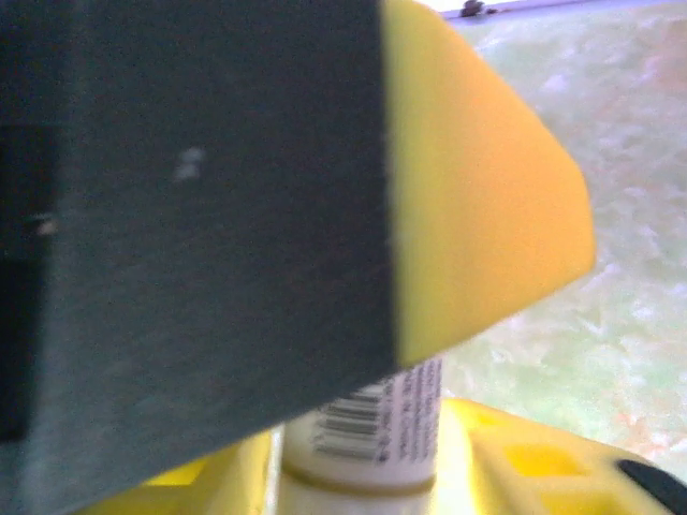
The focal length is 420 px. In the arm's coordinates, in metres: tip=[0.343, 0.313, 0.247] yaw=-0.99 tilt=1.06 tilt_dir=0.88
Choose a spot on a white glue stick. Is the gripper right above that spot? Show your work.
White glue stick: at (368, 440)
Going straight down, the gripper lands at: (354, 422)
Gap right in the image ≈ 0.020 m
Gap up in the image ≈ -0.010 m
Image right, in the arm's axes = (cos(yaw), sin(yaw)) = (cos(-0.99), sin(-0.99)) = (0.549, -0.836)
Image up, in the arm's axes = (-sin(yaw), cos(yaw)) = (0.836, 0.549)
Move = gap right × image right + gap up × image up = 0.020 × (0.549, -0.836) + (-0.010) × (0.836, 0.549) = (0.003, -0.022) m
New position = tip + move = (0.343, 0.313) + (0.003, -0.022) = (0.346, 0.291) m
Length of the move = √(0.003² + (-0.022)²) = 0.022 m
Lined up (within 0.02 m)? 0.022 ≥ 0.02, so no
